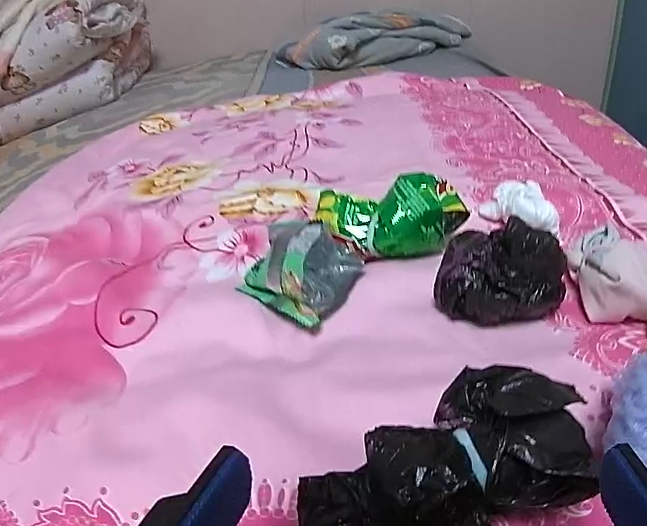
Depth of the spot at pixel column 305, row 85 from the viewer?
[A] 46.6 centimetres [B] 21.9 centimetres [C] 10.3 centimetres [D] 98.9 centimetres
D
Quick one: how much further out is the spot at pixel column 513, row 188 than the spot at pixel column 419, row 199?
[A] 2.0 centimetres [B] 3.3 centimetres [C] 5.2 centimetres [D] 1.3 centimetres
C
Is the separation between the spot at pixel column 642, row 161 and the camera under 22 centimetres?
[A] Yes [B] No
B
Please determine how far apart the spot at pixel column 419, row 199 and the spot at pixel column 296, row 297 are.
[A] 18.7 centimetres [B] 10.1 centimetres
B
